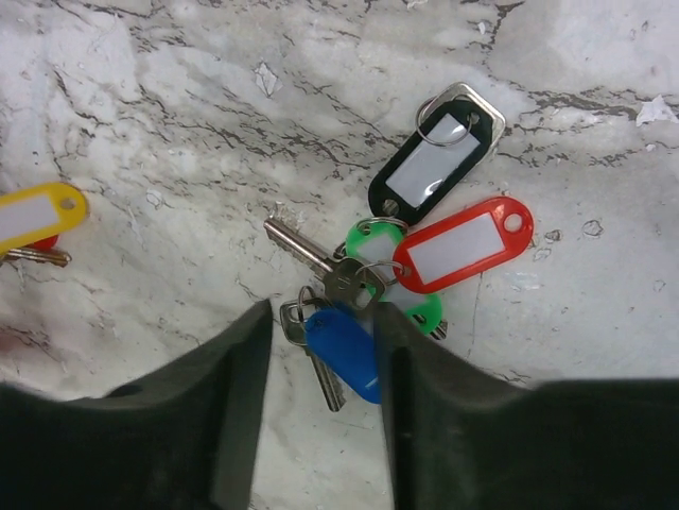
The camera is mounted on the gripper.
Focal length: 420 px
If I push the red tag at (484, 236) from its right side, will it move toward the centre or away from the centre of the photo?

toward the centre

In standard pixel coordinates, does the red tag at (484, 236) have a larger x-coordinate than the yellow tag at (36, 213)?

yes

